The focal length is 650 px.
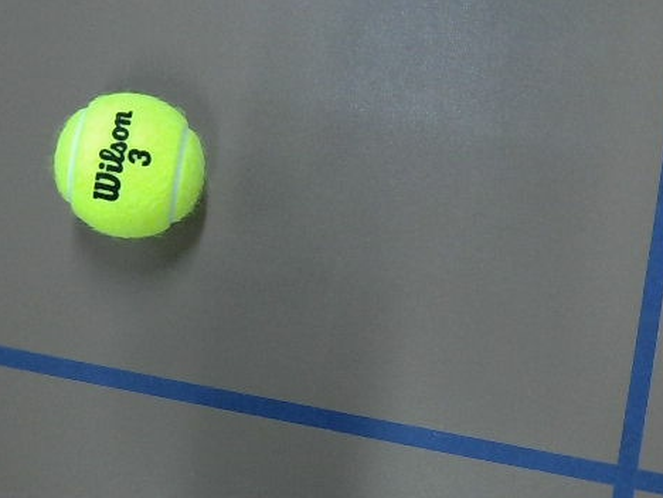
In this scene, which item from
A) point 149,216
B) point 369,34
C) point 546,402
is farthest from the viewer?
point 369,34

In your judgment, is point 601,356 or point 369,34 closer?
point 601,356

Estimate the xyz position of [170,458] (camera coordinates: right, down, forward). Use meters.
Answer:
(-0.083, 0.108, 0.338)

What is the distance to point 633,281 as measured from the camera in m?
0.332

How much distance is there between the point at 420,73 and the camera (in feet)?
1.142

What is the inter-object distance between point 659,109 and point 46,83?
1.080 feet

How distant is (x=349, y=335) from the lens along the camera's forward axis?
0.338m

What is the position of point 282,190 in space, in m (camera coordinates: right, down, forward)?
(-0.026, -0.031, 0.347)

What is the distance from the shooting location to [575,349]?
331mm

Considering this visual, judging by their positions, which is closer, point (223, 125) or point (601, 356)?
point (601, 356)

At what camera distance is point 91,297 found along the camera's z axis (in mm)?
348

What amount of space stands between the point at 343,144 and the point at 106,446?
20.0 centimetres

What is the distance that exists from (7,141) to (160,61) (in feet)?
0.310

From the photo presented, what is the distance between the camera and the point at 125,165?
11.31 inches

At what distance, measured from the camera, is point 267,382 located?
33.9 centimetres

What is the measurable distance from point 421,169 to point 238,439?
169 mm

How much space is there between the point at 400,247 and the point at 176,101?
0.473 ft

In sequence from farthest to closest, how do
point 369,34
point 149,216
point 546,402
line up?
point 369,34 > point 546,402 > point 149,216

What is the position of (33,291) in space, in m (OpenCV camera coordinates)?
(-0.159, 0.023, 0.350)

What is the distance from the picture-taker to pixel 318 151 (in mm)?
348

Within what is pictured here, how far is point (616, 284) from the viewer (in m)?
0.332

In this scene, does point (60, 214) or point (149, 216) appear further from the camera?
point (60, 214)

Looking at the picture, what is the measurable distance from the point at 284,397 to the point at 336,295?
0.059 m
